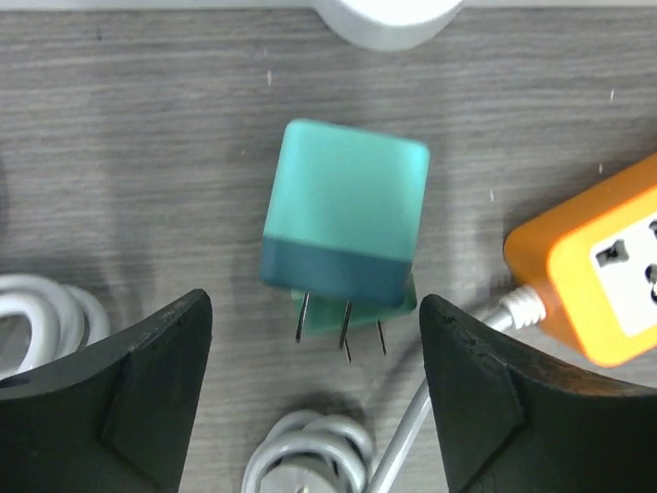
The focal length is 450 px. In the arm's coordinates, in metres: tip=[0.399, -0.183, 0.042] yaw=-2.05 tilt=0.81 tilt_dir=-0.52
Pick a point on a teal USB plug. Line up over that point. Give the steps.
Teal USB plug: at (347, 197)
Going straight down, the gripper lands at: (313, 302)
Gap right in the image ≈ 0.009 m
Gap up in the image ≈ 0.033 m
Image right, in the arm's axes = (cos(yaw), sin(yaw)) = (cos(-2.05), sin(-2.05)) = (-0.461, -0.887)
Image up, in the arm's axes = (-sin(yaw), cos(yaw)) = (0.887, -0.461)
Move = gap right · image right + gap up · image up = 0.009 · (-0.461, -0.887) + 0.033 · (0.887, -0.461) = (0.025, -0.023) m
Goal = tip + move = (0.399, -0.183) + (0.025, -0.023) = (0.424, -0.206) m
Distance to move = √(0.025² + (-0.023)²) = 0.034 m
Already lined up (within 0.02 m)? 0.034 ≥ 0.02, so no
